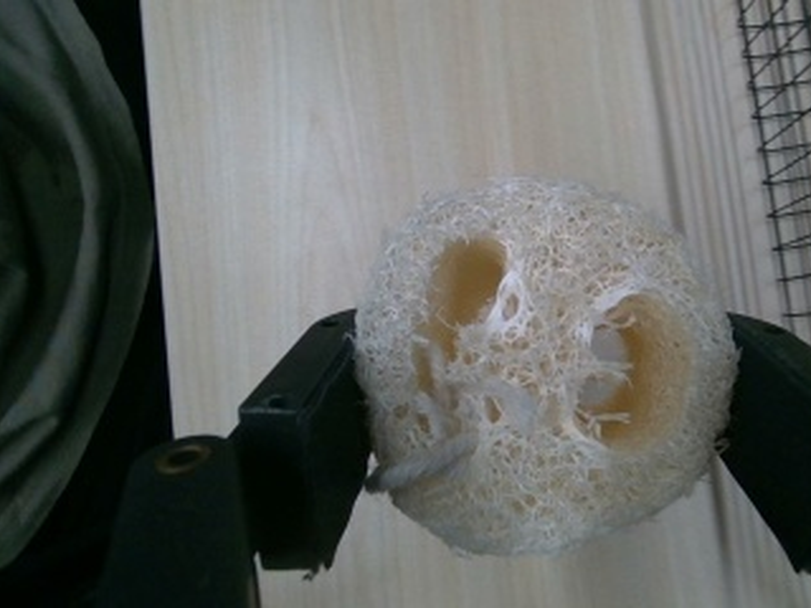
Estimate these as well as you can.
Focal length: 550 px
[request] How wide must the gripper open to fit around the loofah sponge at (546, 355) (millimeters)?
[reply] 52 mm.
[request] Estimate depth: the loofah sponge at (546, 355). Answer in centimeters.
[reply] 7.1 cm.
